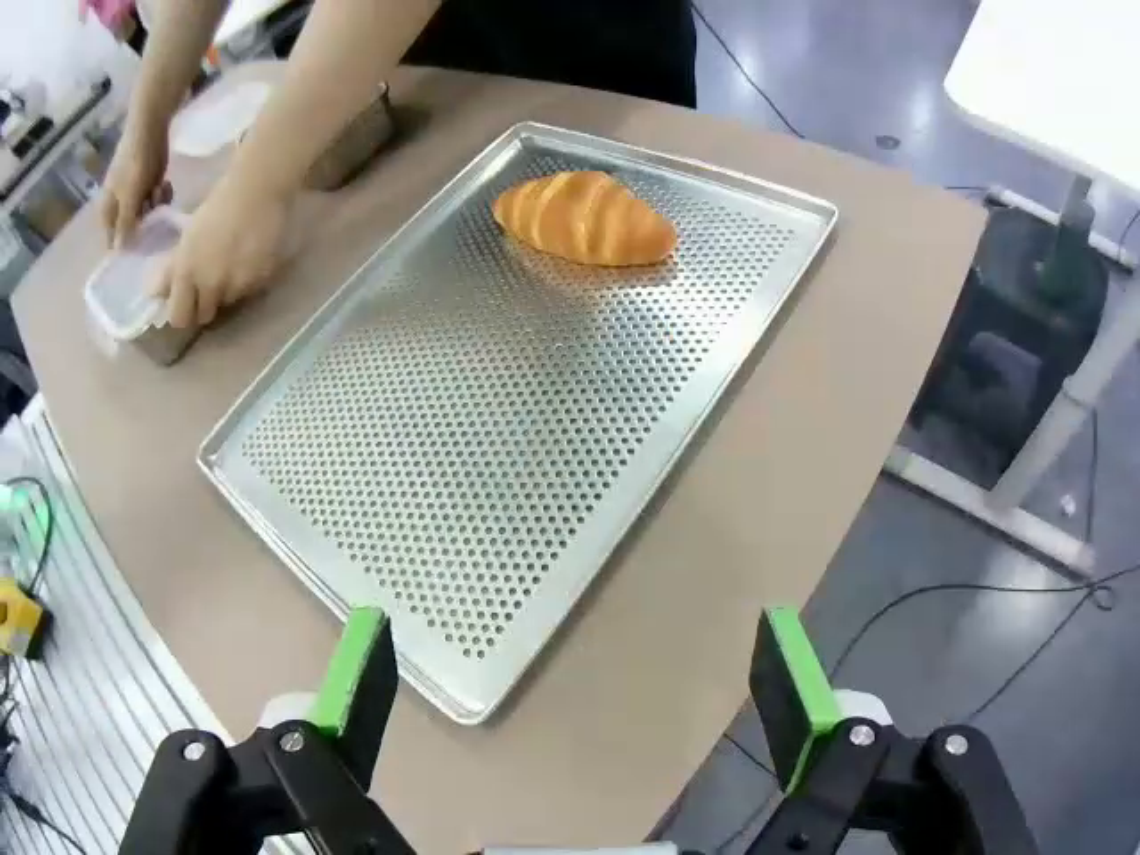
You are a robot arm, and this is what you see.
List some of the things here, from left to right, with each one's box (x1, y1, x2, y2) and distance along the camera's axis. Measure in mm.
white table: [0, 395, 232, 855], 507 mm
white plastic lid: [84, 207, 187, 342], 572 mm
white plastic lid: [171, 82, 273, 159], 791 mm
perforated metal tray: [200, 123, 837, 723], 394 mm
croissant: [493, 171, 677, 265], 410 mm
black chair: [908, 205, 1108, 468], 869 mm

